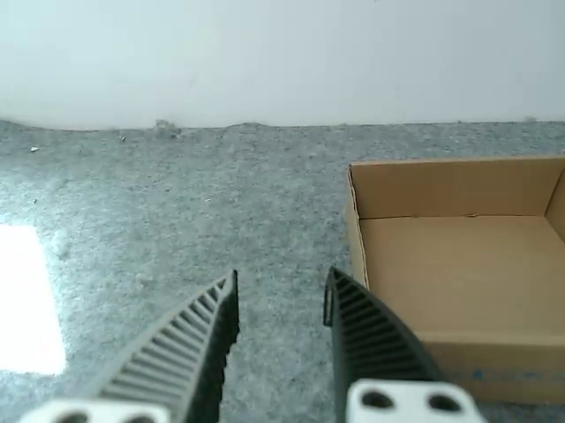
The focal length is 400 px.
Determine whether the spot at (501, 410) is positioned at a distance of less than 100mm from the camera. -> nope
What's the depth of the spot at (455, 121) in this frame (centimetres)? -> 54.6
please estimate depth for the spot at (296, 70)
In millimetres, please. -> 535
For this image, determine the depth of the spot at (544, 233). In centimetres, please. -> 33.5
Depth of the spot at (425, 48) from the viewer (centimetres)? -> 49.4
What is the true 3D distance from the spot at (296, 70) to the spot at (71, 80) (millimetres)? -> 336
